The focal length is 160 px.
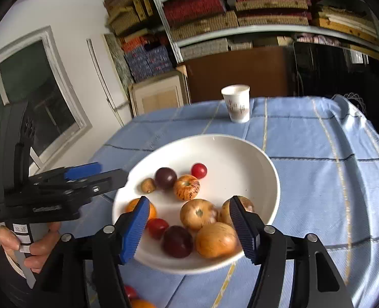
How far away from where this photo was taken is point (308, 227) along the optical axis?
0.14 meters

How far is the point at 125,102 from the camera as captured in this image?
1504 millimetres

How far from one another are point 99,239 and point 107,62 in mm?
1679

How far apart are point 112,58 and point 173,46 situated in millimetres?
674

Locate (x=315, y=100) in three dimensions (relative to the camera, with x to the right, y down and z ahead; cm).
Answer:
(39.3, -17.3, 35.3)

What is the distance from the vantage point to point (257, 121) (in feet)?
1.21

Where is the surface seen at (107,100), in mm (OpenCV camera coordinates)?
(-794, -524, 1321)

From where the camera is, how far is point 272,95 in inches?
39.58

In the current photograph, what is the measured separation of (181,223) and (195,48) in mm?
1300

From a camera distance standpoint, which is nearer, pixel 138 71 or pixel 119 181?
pixel 119 181

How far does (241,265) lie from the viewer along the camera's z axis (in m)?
0.14

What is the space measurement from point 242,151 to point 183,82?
1.10 meters

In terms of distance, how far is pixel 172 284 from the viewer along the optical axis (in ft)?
0.47

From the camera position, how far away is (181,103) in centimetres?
128.1

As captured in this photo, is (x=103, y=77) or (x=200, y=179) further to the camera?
(x=103, y=77)

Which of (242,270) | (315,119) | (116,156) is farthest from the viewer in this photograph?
(116,156)

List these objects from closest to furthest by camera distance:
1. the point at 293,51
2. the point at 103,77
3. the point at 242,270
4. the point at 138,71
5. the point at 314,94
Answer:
the point at 242,270 < the point at 293,51 < the point at 314,94 < the point at 103,77 < the point at 138,71

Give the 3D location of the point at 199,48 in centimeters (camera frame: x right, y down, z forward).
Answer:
(8.4, -85.9, 106.3)

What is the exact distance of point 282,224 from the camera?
6.43 inches

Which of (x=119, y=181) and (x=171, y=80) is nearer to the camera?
(x=119, y=181)

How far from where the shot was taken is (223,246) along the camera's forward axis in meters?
0.14

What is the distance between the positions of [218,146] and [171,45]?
122.6cm

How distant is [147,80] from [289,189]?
150.4cm
